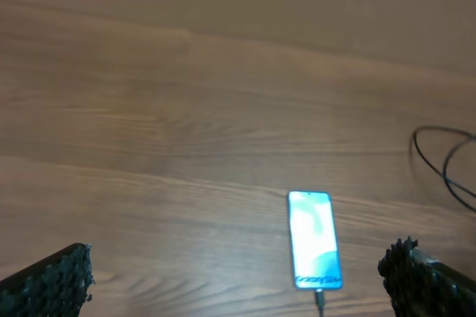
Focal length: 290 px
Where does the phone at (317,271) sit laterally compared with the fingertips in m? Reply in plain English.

Seen from the wrist camera, the phone is offset from the fingertips by 0.139 m to the right.

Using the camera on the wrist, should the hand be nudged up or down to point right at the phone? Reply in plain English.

To point right at the phone, the image-frame shift for the gripper is down.

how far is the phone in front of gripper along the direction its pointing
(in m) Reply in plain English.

Along the gripper's pointing direction, the phone lies ahead of the fingertips by 0.253 m.

